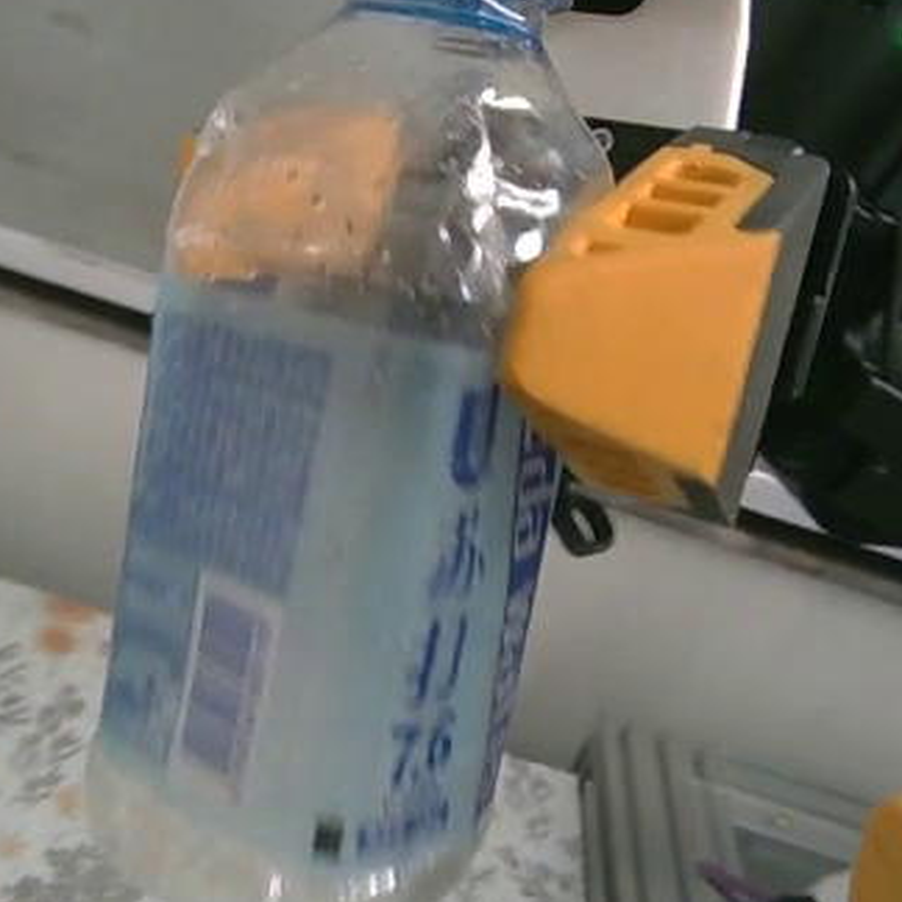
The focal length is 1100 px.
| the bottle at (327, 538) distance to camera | 14.1cm. |
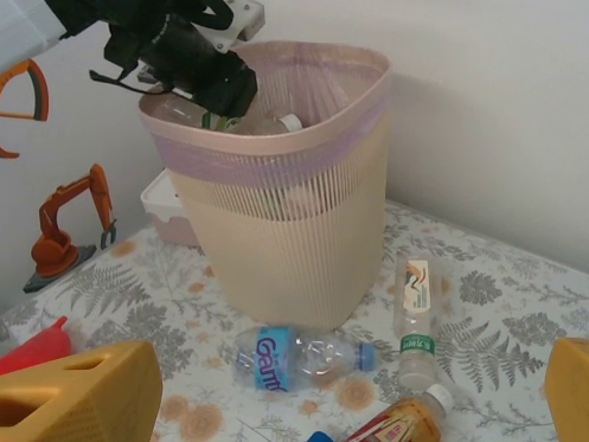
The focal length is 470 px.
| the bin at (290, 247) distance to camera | 48.9cm. |
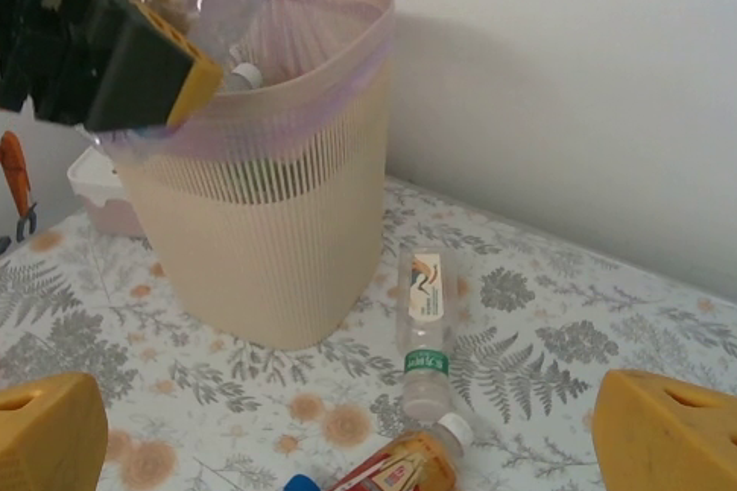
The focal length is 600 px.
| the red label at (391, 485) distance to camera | 42.4cm. |
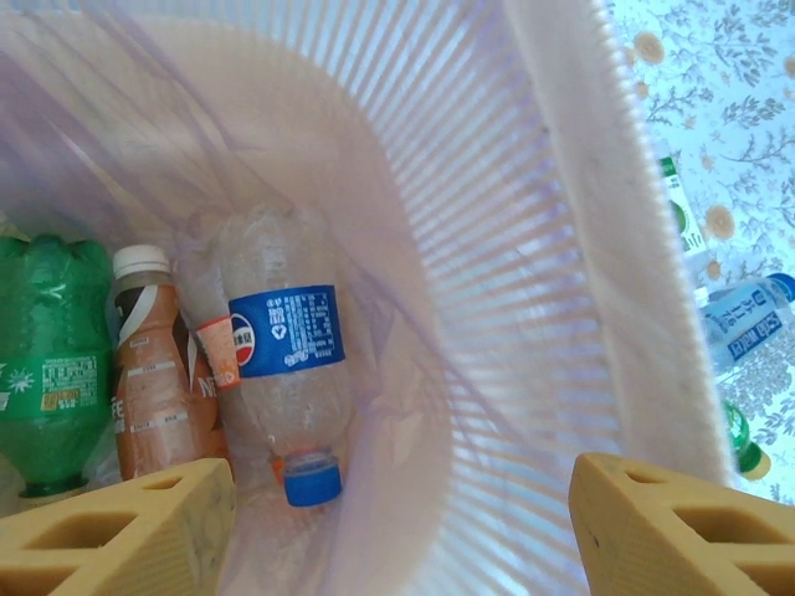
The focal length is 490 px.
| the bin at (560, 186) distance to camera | 11.1cm. |
